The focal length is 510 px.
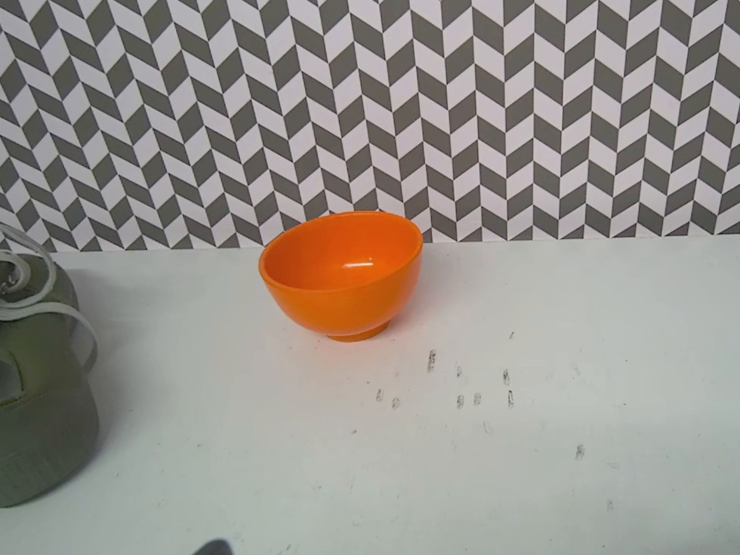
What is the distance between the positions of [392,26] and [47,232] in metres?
0.410

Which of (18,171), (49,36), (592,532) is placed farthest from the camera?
(18,171)

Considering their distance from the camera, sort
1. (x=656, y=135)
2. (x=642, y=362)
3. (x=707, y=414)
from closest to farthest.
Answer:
(x=707, y=414) → (x=642, y=362) → (x=656, y=135)

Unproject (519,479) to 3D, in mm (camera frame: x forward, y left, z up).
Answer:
(256, -78, -96)

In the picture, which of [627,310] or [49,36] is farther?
[49,36]

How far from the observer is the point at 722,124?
15.57 inches

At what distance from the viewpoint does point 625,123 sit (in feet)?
1.353

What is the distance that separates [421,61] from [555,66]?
0.369 feet

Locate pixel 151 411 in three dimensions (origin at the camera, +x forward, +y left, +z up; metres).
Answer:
(0.335, 0.130, -0.076)

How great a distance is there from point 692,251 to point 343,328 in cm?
31.5

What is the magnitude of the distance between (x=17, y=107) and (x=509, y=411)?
510 mm

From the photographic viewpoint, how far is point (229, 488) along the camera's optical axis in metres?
0.279

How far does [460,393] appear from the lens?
31.0 centimetres

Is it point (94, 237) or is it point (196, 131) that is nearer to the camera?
point (196, 131)

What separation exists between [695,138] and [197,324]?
43.8 cm

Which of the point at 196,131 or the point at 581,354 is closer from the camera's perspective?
the point at 581,354

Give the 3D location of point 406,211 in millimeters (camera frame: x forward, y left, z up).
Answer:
(488, -40, 59)

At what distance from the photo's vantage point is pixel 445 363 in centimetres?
33.4

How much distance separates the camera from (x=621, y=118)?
0.410 m

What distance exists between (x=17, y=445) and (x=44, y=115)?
336 mm

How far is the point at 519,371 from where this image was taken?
318 millimetres

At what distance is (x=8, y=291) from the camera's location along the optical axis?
38.1 centimetres

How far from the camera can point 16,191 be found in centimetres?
55.7
